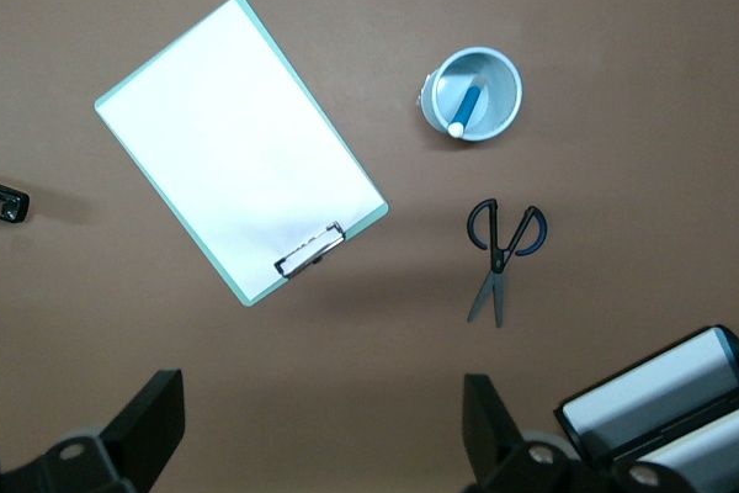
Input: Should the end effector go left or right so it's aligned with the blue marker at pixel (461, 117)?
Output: right
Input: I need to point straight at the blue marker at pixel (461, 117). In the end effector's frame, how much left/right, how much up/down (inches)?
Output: right: 4.5; up: 4.6
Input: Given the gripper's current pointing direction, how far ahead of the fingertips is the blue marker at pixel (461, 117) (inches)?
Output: 12.6
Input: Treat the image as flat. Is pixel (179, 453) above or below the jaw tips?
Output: below
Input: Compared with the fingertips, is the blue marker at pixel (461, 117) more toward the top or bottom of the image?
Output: top
